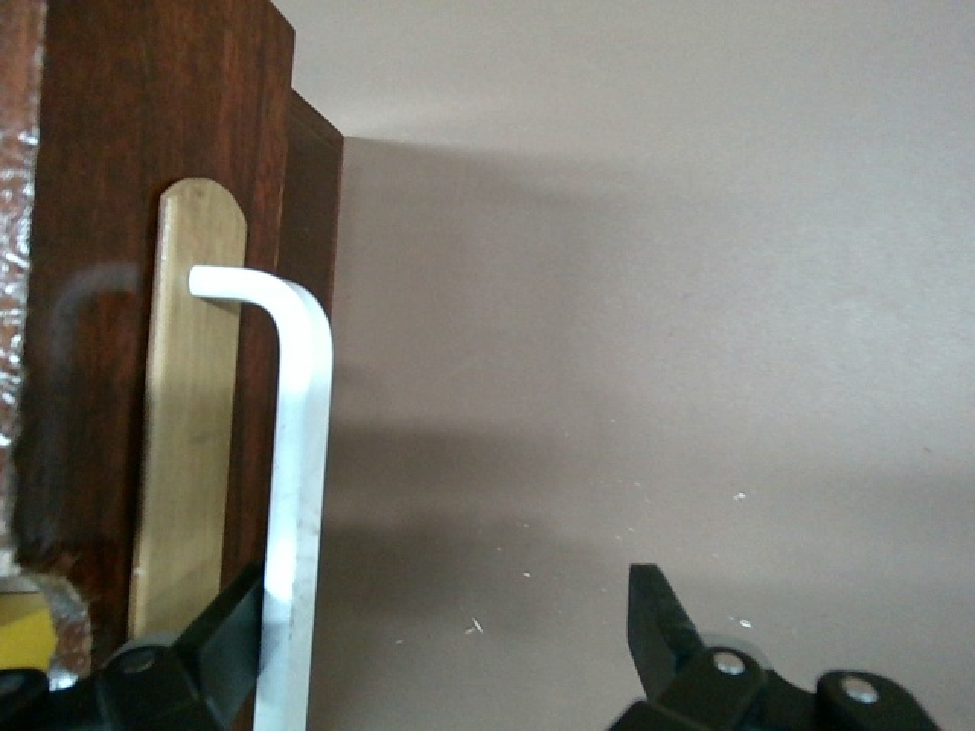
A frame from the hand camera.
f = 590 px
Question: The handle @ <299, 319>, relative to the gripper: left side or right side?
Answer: left

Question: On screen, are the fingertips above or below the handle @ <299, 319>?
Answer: below

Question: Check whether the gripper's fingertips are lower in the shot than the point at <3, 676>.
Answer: no

